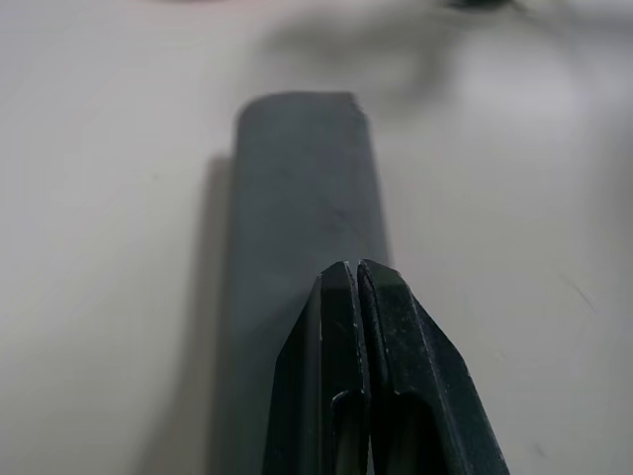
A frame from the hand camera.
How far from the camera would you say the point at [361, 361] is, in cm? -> About 6.2 cm
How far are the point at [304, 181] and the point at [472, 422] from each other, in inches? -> About 3.9 in
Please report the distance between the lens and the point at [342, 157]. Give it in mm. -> About 144 mm
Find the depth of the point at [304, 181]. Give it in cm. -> About 13.8 cm
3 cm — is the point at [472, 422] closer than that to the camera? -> No
